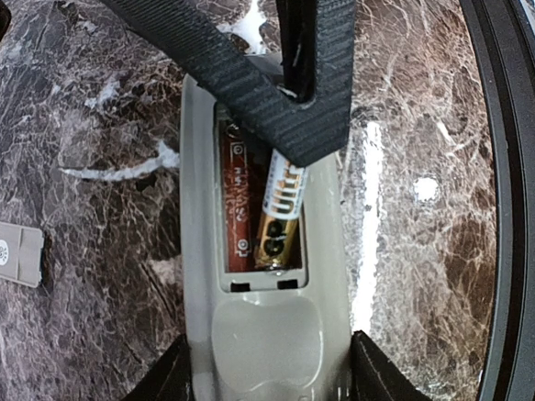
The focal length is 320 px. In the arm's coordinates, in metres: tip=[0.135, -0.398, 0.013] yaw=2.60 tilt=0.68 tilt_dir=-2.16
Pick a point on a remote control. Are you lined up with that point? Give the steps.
Remote control: at (264, 328)
Spot straight below the gripper: (273, 348)
Error right in the picture ≈ -0.003 m
Error up in the picture ≈ 0.011 m
Picture right, in the arm's axes = (cos(yaw), sin(yaw)) = (cos(2.60), sin(2.60)) = (-0.857, 0.516)
Picture up, in the arm's axes = (-sin(yaw), cos(yaw)) = (-0.516, -0.857)
Move = error right · picture right + error up · picture up = -0.003 · (-0.857, 0.516) + 0.011 · (-0.516, -0.857) = (-0.003, -0.011) m
New position = tip + move = (0.135, -0.398) + (-0.003, -0.011) = (0.132, -0.409) m
Length of the move = √((-0.003)² + (-0.011)²) = 0.011 m
Lined up (within 0.02 m)? 0.011 < 0.02, so yes
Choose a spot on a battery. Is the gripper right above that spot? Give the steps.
Battery: at (282, 213)
Spot straight below the gripper: (273, 348)
Error right in the picture ≈ 0.002 m
Error up in the picture ≈ 0.041 m
Picture right, in the arm's axes = (cos(yaw), sin(yaw)) = (cos(2.60), sin(2.60)) = (-0.857, 0.516)
Picture up, in the arm's axes = (-sin(yaw), cos(yaw)) = (-0.516, -0.857)
Move = error right · picture right + error up · picture up = 0.002 · (-0.857, 0.516) + 0.041 · (-0.516, -0.857) = (-0.023, -0.034) m
New position = tip + move = (0.135, -0.398) + (-0.023, -0.034) = (0.112, -0.432) m
Length of the move = √((-0.023)² + (-0.034)²) = 0.041 m
Lined up (within 0.02 m)? 0.041 ≥ 0.02, so no
